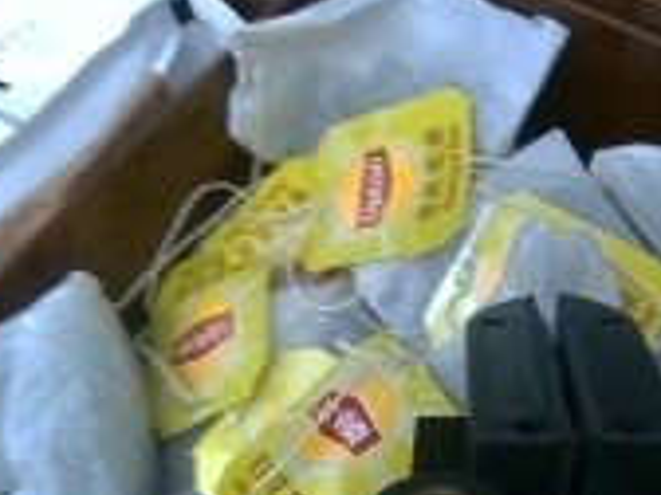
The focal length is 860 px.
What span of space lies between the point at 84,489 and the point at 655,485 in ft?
0.261

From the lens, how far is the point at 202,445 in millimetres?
127

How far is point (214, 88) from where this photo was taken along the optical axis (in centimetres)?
14.3

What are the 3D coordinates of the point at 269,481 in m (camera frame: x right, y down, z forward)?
(-0.008, 0.033, 0.121)

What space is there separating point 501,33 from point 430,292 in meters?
0.040

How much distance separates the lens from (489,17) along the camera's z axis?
0.131 meters

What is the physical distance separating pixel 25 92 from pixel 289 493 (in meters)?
0.110

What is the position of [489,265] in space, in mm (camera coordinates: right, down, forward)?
(24, 3, 124)

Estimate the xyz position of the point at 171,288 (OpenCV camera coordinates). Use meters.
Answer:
(-0.026, 0.007, 0.149)

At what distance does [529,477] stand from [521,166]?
2.53 inches

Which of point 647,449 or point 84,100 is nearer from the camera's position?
point 647,449

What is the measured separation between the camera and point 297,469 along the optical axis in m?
0.121

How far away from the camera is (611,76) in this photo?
124 millimetres

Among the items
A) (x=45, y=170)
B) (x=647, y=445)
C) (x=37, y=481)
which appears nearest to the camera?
(x=647, y=445)

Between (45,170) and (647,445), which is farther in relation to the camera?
(45,170)

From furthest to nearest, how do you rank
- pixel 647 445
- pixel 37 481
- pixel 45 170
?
pixel 45 170 → pixel 37 481 → pixel 647 445

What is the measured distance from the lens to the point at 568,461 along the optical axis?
2.89 inches

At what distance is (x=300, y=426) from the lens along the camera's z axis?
0.406 ft

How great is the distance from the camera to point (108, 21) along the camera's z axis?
19.6cm

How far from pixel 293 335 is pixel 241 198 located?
3.2 cm

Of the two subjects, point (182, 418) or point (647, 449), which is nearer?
point (647, 449)

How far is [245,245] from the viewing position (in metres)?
0.147
